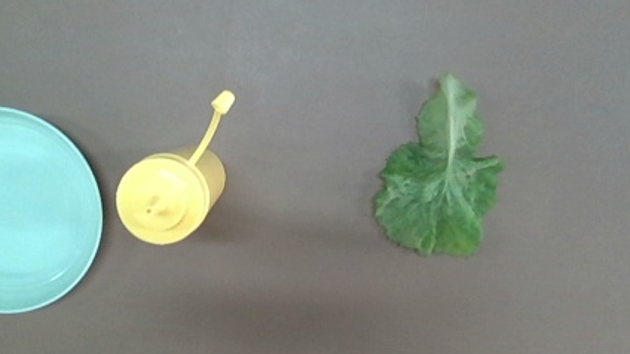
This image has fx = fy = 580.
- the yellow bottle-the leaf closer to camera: The yellow bottle
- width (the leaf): 0.104 metres
